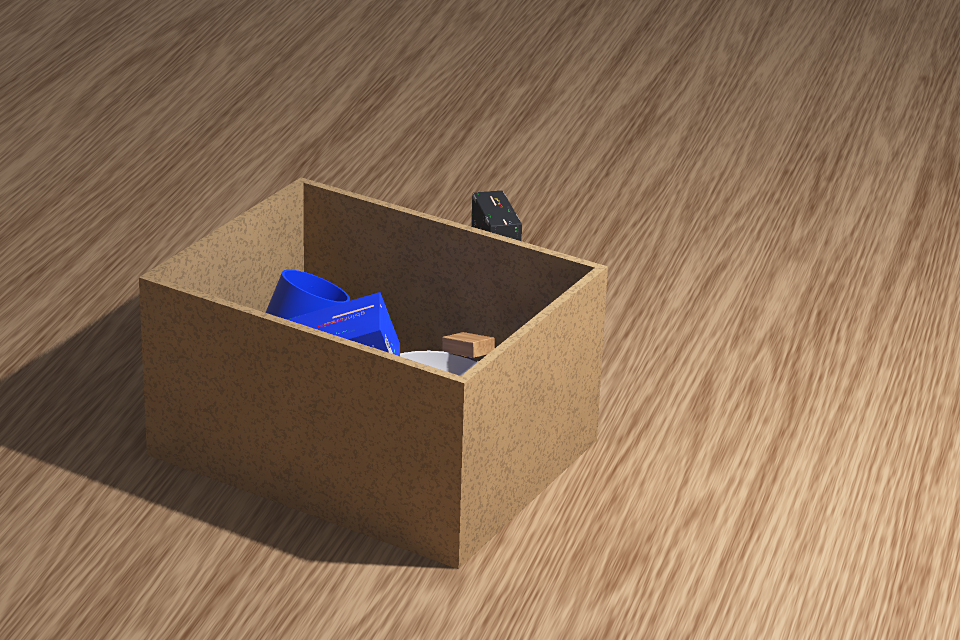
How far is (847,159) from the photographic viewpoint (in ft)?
10.76

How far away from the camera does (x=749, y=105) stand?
3.44 meters

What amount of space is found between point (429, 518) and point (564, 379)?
228mm

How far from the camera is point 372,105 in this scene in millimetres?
3397

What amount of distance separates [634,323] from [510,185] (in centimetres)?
41.4

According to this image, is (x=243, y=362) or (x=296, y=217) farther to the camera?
(x=296, y=217)

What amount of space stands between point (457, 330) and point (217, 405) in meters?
0.32

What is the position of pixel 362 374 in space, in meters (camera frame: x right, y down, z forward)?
(-0.118, 0.055, 2.319)

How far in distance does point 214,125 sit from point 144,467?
36.16 inches

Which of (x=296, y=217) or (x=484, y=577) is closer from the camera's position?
(x=484, y=577)

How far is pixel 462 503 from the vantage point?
2324 mm

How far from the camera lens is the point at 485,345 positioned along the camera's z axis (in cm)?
250.1

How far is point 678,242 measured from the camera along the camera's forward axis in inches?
119.32

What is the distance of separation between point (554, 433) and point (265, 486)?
1.031 feet

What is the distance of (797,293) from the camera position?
2.91 meters

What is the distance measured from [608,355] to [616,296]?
0.15 meters

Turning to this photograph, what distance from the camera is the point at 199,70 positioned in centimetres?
349.4

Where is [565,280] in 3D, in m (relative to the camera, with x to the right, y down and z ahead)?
(0.093, -0.043, 2.506)

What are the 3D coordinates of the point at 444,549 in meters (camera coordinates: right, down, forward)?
(-0.036, 0.235, 2.358)

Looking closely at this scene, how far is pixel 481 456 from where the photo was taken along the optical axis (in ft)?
7.66

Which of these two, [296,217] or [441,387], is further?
[296,217]
